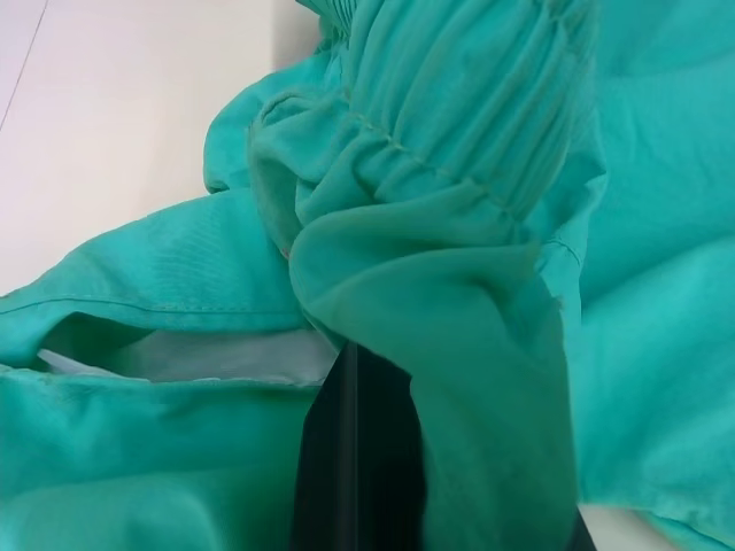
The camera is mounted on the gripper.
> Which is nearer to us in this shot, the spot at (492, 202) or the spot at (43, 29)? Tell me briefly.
Should be the spot at (492, 202).
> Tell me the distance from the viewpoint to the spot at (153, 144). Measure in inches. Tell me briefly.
I'd estimate 8.1 in.
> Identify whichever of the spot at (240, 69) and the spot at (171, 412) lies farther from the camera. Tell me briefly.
The more distant is the spot at (240, 69).
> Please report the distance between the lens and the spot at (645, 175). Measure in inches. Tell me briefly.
Approximately 5.1 in.
